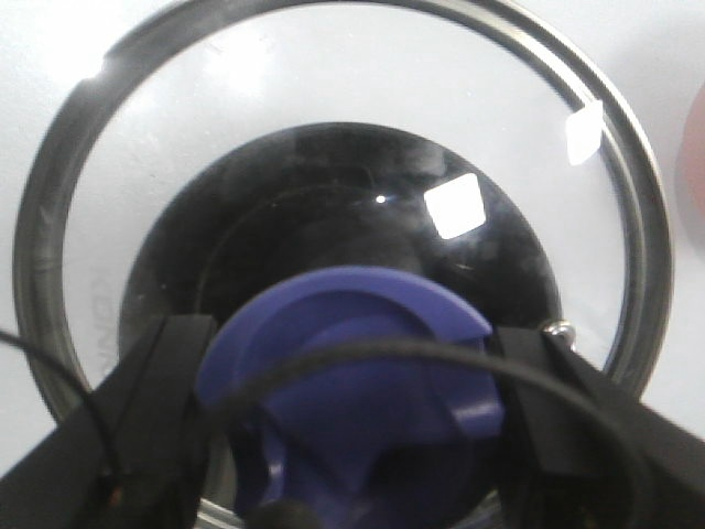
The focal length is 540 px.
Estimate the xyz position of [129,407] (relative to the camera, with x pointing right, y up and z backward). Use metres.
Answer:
(-0.037, -0.027, -0.090)

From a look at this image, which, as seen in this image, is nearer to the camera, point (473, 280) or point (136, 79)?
point (136, 79)

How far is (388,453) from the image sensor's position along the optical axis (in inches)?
3.91

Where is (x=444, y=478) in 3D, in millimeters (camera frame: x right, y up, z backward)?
(16, -42, -98)

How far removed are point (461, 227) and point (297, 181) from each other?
0.208ft

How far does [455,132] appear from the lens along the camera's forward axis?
0.301m

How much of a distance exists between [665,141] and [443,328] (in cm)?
27.3

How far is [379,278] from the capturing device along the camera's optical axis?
100 mm

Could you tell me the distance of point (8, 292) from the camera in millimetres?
276

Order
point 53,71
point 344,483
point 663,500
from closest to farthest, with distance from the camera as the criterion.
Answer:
1. point 663,500
2. point 344,483
3. point 53,71

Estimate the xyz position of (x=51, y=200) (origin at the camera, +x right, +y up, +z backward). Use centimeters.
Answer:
(-9.0, 1.3, -16.4)

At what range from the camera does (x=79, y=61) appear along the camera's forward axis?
0.926ft

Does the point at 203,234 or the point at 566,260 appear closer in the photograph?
the point at 203,234

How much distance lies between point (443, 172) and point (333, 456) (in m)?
0.129

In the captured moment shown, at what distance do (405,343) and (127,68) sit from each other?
0.119 meters

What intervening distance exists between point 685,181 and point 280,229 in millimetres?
244

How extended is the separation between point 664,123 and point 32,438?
379 millimetres

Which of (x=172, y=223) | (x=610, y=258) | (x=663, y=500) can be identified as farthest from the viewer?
(x=610, y=258)

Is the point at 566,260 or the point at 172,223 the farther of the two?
the point at 566,260

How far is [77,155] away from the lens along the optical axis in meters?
0.162

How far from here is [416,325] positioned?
0.340ft

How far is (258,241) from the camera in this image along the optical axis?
0.199 metres

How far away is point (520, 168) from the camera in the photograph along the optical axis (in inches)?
11.96
